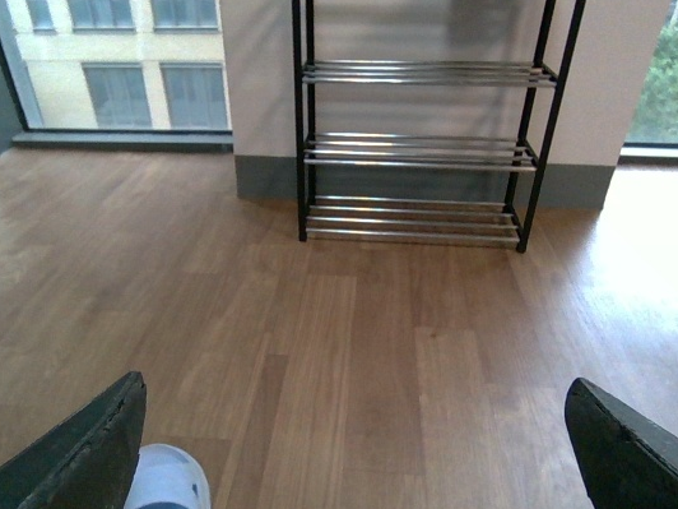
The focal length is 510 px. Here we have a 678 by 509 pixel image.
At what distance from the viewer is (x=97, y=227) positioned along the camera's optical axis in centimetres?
121.7

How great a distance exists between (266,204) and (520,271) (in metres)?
0.652

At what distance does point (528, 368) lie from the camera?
2.694ft

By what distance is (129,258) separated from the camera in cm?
109.6

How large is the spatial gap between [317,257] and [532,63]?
0.655 metres

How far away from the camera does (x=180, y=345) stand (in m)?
0.848

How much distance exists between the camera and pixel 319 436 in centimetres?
69.2

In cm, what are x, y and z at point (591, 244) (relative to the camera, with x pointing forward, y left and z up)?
(120.4, -58.7, 2.3)

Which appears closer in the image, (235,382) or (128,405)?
(128,405)

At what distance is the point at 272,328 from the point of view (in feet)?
2.927

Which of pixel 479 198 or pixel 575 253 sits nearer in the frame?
pixel 575 253

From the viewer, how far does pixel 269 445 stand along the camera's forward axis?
2.221 feet

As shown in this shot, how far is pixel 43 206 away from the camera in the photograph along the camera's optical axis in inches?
51.83

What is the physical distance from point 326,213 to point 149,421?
29.32 inches

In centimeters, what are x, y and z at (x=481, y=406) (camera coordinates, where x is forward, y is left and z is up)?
(74.8, -20.9, -22.4)

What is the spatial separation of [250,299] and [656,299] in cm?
79.0

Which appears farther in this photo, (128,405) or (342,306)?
(342,306)
